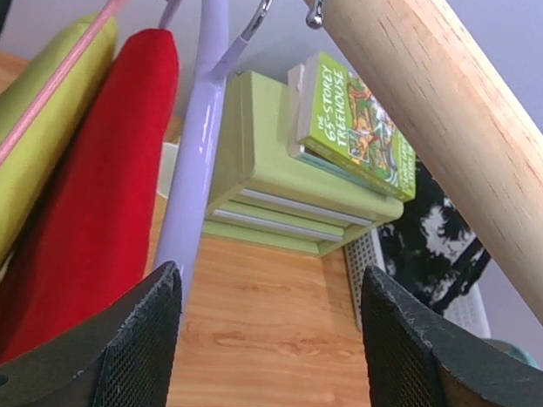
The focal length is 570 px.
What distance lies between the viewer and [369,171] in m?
0.730

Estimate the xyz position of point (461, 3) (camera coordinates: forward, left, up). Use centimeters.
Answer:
(75.4, -25.5, 26.8)

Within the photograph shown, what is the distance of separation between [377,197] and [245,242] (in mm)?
211

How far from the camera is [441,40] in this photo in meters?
0.135

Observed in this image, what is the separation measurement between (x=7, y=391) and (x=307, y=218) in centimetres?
76.4

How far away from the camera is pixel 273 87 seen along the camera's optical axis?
726mm

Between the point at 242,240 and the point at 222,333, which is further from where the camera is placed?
the point at 242,240

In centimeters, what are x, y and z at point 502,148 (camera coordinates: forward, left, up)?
(13.7, -5.6, 1.3)

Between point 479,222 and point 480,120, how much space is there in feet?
0.090

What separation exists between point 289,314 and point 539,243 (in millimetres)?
728

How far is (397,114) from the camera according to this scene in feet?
0.477

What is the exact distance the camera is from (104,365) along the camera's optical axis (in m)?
0.084

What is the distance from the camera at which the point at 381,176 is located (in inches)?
29.16

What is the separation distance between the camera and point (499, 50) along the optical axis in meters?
0.840

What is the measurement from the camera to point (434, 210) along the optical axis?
2.925ft

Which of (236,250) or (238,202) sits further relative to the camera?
(236,250)

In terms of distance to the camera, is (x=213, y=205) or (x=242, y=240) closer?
(x=213, y=205)

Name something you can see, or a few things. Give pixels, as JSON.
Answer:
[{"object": "purple hanger", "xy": [198, 140]}]
